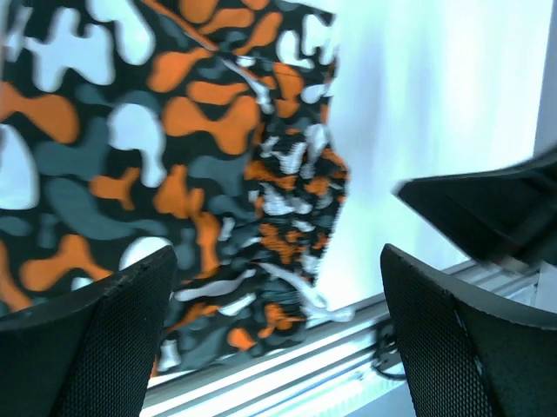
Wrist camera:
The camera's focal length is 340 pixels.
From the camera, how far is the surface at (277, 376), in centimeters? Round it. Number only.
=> 38
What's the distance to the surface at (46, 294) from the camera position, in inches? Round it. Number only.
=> 9
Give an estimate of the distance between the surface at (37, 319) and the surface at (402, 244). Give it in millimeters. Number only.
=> 421
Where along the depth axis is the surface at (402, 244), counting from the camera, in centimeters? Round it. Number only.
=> 44
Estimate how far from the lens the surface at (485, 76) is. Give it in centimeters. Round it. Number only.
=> 45
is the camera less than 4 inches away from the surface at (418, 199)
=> Nope.
